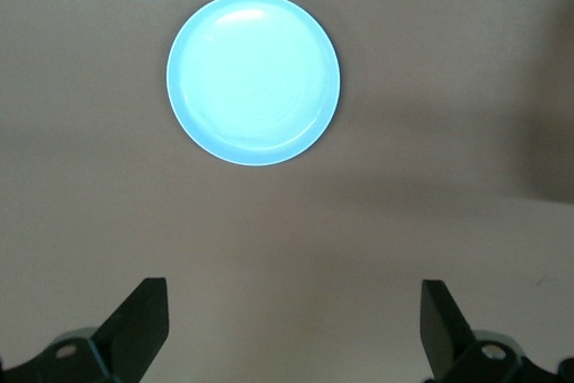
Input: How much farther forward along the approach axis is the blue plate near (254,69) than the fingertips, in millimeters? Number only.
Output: 317
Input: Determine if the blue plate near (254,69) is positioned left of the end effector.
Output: yes
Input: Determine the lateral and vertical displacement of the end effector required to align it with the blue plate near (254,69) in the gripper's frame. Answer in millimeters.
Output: 63 left / 113 up
